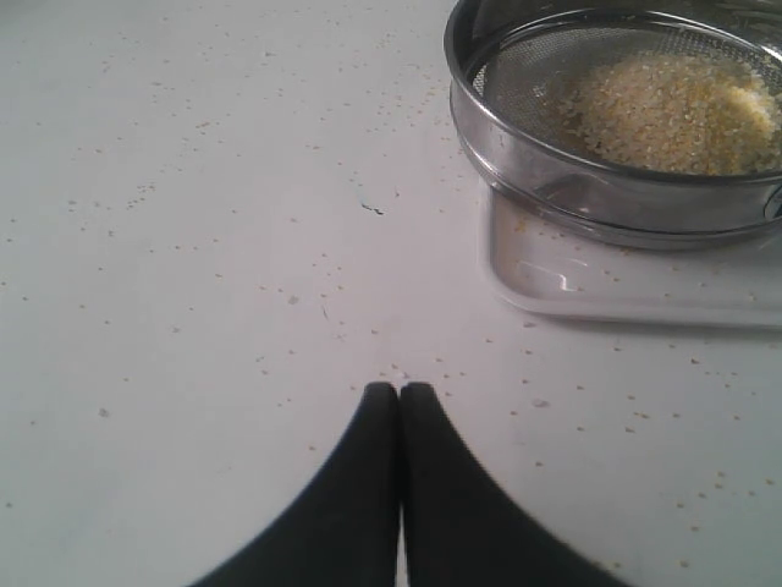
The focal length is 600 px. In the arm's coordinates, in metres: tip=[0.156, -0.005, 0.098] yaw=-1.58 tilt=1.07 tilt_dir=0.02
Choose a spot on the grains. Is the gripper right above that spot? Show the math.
Grains: at (666, 116)
Going straight down, the gripper lands at: (409, 577)
Gap right in the picture ~ 0.132 m
Gap up in the picture ~ 0.200 m
Picture right, in the arm's axes = (cos(yaw), sin(yaw)) = (cos(-1.58), sin(-1.58)) = (-0.009, -1.000)
Picture up, in the arm's axes = (-sin(yaw), cos(yaw)) = (1.000, -0.009)
Move = gap right * picture right + gap up * picture up = 0.132 * (-0.009, -1.000) + 0.200 * (1.000, -0.009) = (0.199, -0.134) m
Target = tip + move = (0.156, -0.005) + (0.199, -0.134) = (0.355, -0.139) m
Distance to move = sqrt(0.199**2 + (-0.134)**2) = 0.240 m
Lined up (within 0.02 m)? 0.240 >= 0.02, so no
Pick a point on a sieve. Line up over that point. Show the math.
Sieve: at (574, 184)
Going straight down, the gripper lands at: (409, 577)
Gap right in the picture ~ 0.074 m
Gap up in the picture ~ 0.140 m
Picture right, in the arm's axes = (cos(yaw), sin(yaw)) = (cos(-1.58), sin(-1.58)) = (-0.009, -1.000)
Picture up, in the arm's axes = (-sin(yaw), cos(yaw)) = (1.000, -0.009)
Move = gap right * picture right + gap up * picture up = 0.074 * (-0.009, -1.000) + 0.140 * (1.000, -0.009) = (0.139, -0.075) m
Target = tip + move = (0.156, -0.005) + (0.139, -0.075) = (0.295, -0.080) m
Distance to move = sqrt(0.139**2 + (-0.075)**2) = 0.158 m
Lined up already (within 0.02 m)? 0.158 >= 0.02, so no
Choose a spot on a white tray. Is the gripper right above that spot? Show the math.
White tray: at (587, 287)
Going straight down, the gripper lands at: (409, 577)
Gap right in the picture ~ 0.083 m
Gap up in the picture ~ 0.119 m
Picture right, in the arm's axes = (cos(yaw), sin(yaw)) = (cos(-1.58), sin(-1.58)) = (-0.009, -1.000)
Picture up, in the arm's axes = (-sin(yaw), cos(yaw)) = (1.000, -0.009)
Move = gap right * picture right + gap up * picture up = 0.083 * (-0.009, -1.000) + 0.119 * (1.000, -0.009) = (0.118, -0.084) m
Target = tip + move = (0.156, -0.005) + (0.118, -0.084) = (0.274, -0.089) m
Distance to move = sqrt(0.118**2 + (-0.084)**2) = 0.145 m
Lined up (within 0.02 m)? 0.145 >= 0.02, so no
